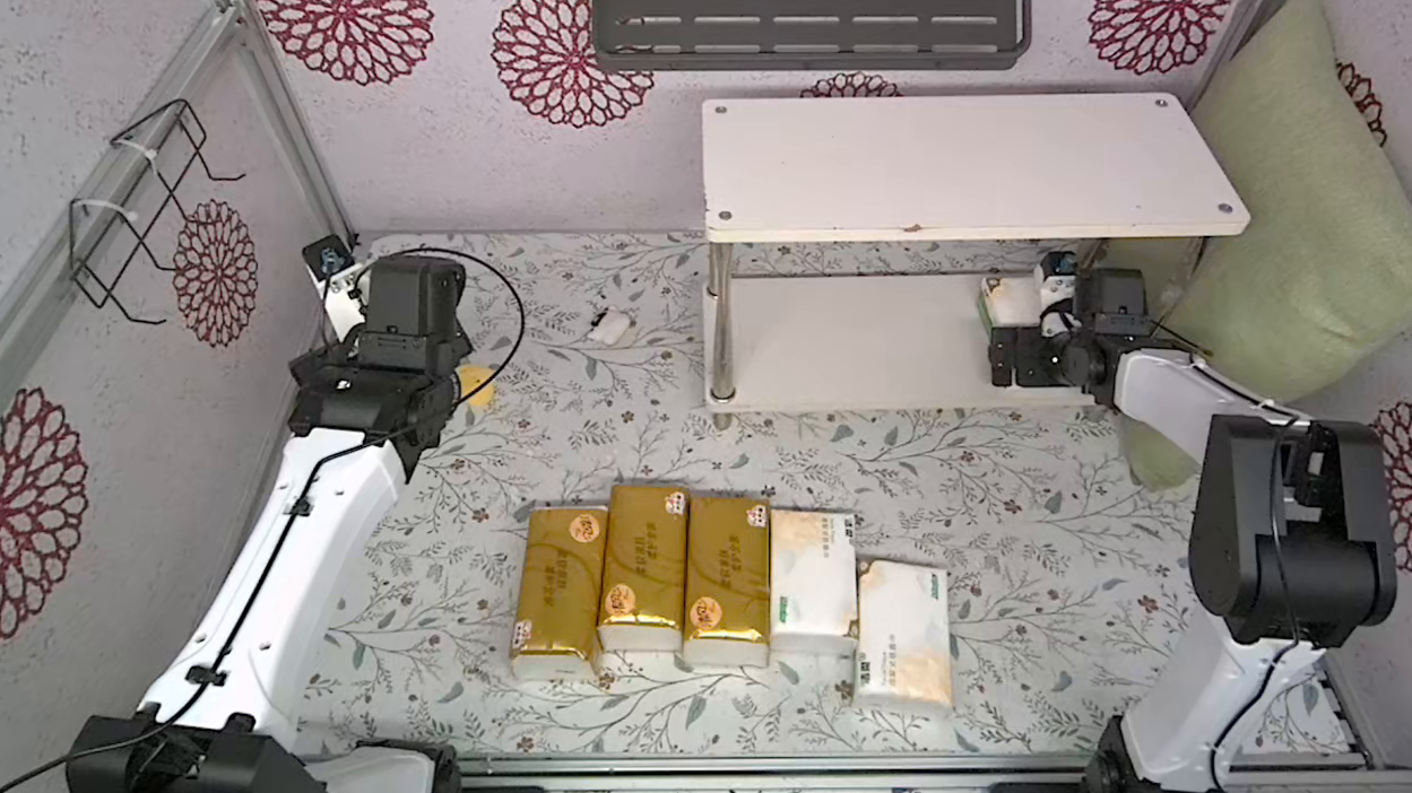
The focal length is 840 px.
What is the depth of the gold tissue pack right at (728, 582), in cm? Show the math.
Physical size: about 8.2 cm
Edges: (687, 581), (770, 584)
Apparent size = sqrt((770 - 687)^2 + (584 - 581)^2) = 83 px
Distance = focal length * physical size / apparent size = 840 * 8.2 / 83 = 83.0 cm
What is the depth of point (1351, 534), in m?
0.51
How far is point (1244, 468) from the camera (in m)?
0.52
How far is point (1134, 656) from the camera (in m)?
0.86
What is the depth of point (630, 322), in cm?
112.6
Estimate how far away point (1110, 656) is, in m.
0.86
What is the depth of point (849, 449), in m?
1.01
